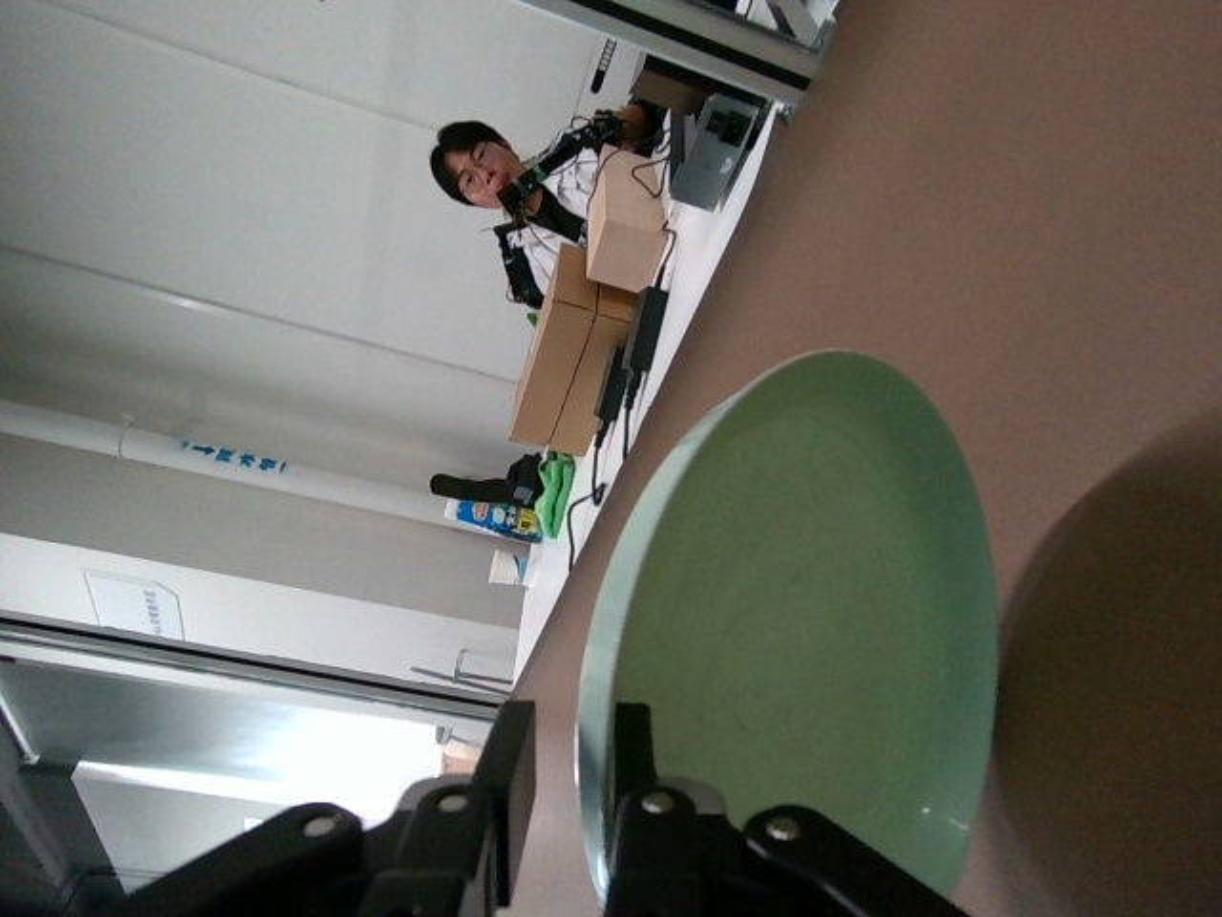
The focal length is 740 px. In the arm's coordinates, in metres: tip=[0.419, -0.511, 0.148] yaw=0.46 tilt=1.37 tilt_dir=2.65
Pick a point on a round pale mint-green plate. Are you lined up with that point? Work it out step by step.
Round pale mint-green plate: pixel (795, 610)
Going straight down, the gripper lands at: (1133, 827)
Offset right in the image ~ 0.011 m (measured parallel to the ground, though from here the point appears left of the landing spot)
Offset up in the image ~ 0.042 m
Image right, in the arm's axes = (cos(yaw), sin(yaw)) = (cos(0.46), sin(0.46)) = (0.896, 0.444)
Image up, in the arm's axes = (-sin(yaw), cos(yaw)) = (-0.444, 0.896)
Move = offset right * image right + offset up * image up = 0.011 * (0.896, 0.444) + 0.042 * (-0.444, 0.896) = (-0.009, 0.043) m
Target = tip + move = (0.419, -0.511) + (-0.009, 0.043) = (0.410, -0.468) m
Distance to move = sqrt((-0.009)**2 + 0.043**2) = 0.044 m
Lined up (within 0.02 m)? 0.044 >= 0.02, so no
